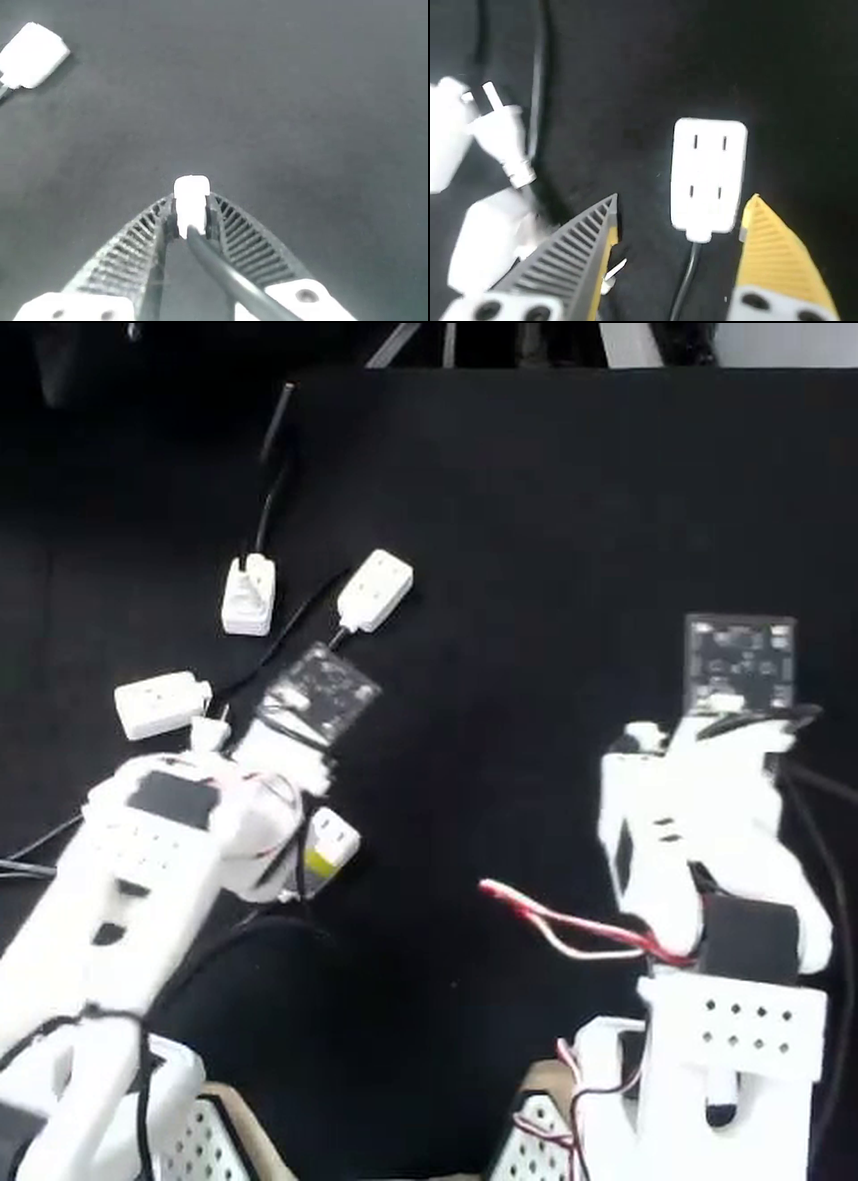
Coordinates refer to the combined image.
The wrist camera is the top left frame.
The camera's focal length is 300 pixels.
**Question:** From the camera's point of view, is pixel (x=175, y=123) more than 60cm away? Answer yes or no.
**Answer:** No.

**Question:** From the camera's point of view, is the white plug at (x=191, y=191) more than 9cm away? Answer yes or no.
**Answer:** Yes.

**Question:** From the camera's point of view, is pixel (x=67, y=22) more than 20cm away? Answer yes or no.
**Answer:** Yes.

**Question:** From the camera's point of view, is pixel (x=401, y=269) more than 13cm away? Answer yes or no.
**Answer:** Yes.

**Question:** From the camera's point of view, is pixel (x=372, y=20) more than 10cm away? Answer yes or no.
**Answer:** Yes.

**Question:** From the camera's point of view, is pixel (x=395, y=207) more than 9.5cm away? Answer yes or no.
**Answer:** Yes.

